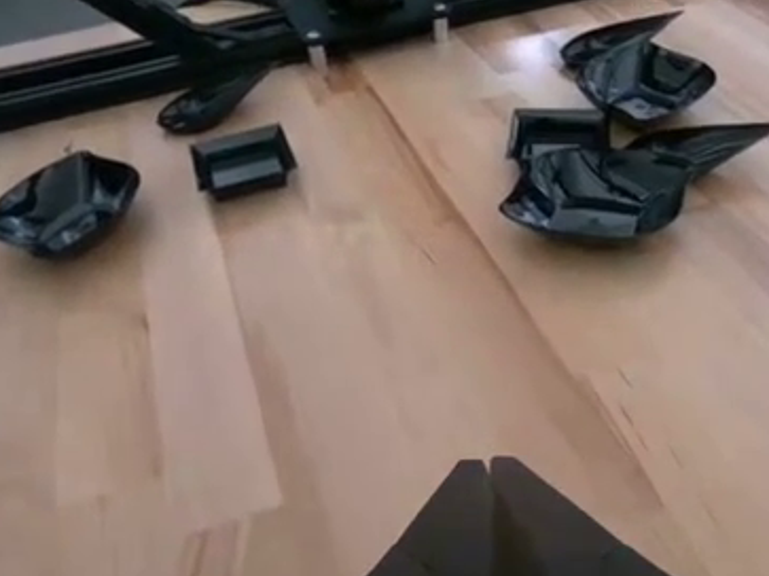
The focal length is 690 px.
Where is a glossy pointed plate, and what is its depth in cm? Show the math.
Position in the image: (56, 214)
Edges: (7, 242), (133, 170)
Size in the image = √((133 − 7)² + (242 − 170)²) = 145 px
True size ≈ 8.4 cm
Distance = focal length × true size / size in the image = 690 × 8.4 / 145 = 40.0 cm
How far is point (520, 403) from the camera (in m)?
0.308
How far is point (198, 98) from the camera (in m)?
0.509
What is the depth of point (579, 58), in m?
0.514
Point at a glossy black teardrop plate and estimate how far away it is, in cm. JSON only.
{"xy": [645, 81], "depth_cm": 46.7}
